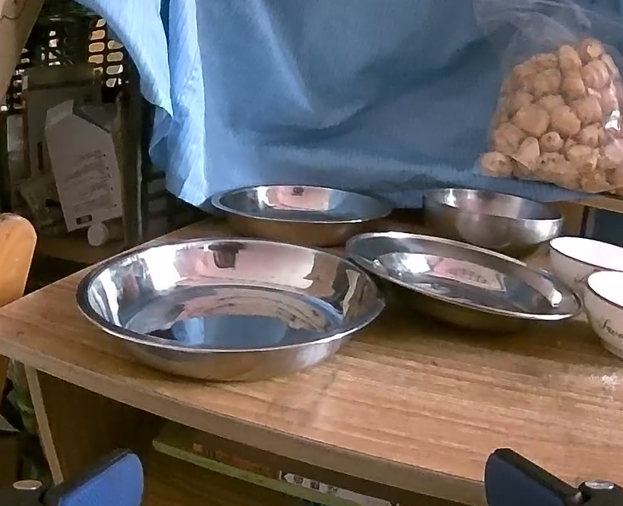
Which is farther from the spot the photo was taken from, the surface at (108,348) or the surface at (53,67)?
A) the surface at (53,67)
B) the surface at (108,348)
A
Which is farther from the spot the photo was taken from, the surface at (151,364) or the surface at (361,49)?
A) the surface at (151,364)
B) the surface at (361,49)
B
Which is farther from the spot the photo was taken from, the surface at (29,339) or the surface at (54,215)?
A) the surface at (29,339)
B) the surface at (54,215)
B
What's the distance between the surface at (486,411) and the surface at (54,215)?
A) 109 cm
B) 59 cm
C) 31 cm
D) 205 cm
B
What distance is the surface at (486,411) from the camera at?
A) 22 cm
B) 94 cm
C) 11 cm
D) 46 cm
A
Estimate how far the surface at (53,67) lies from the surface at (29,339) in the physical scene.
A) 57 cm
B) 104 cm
A
